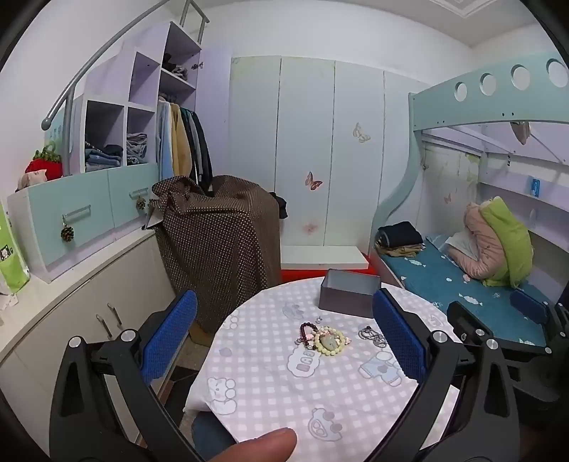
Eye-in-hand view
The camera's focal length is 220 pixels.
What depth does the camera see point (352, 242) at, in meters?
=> 1.686
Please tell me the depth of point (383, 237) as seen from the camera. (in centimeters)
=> 142.3
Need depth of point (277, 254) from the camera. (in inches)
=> 49.7
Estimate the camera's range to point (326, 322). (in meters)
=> 0.464
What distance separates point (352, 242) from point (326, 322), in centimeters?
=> 130.3
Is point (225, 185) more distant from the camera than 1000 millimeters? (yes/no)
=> Yes
